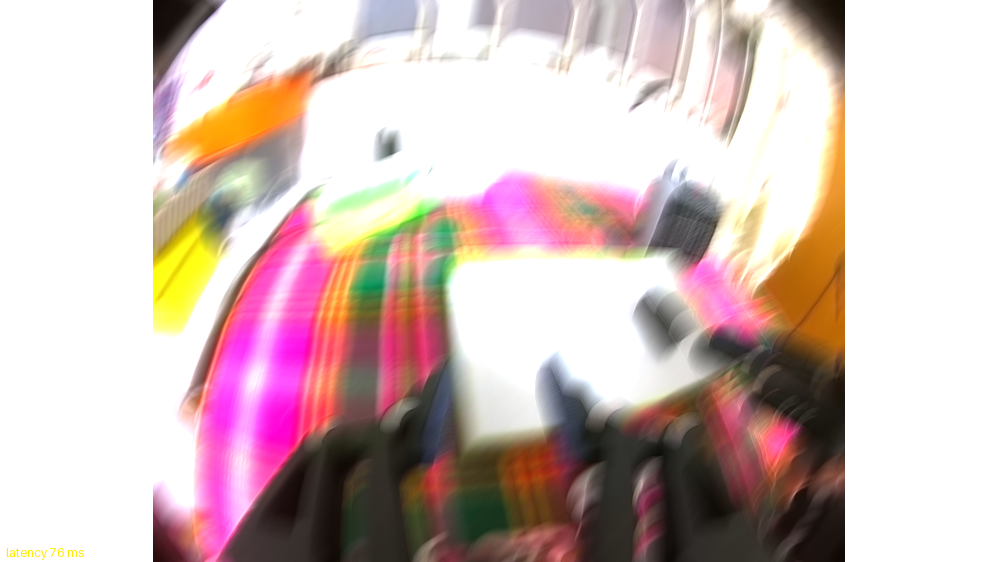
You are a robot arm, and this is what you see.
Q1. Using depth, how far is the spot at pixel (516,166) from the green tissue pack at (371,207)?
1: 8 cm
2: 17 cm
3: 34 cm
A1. 3

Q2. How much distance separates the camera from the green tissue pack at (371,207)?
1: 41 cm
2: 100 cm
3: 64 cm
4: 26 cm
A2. 4

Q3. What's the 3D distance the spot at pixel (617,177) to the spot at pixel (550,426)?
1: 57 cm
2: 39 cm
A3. 1

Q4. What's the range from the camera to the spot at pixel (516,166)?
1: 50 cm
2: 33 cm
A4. 1

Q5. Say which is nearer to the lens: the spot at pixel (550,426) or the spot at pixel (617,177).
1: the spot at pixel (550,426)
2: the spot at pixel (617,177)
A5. 1

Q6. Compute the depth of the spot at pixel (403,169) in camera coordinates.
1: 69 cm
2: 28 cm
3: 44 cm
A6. 2

